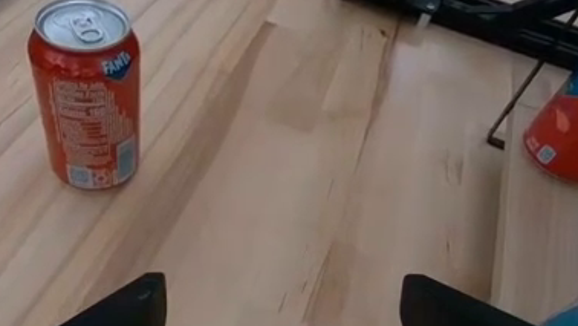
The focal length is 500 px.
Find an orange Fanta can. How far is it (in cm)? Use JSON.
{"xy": [84, 94], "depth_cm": 28.9}
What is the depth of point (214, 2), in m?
0.550
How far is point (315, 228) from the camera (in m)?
0.379
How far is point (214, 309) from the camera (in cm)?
32.4
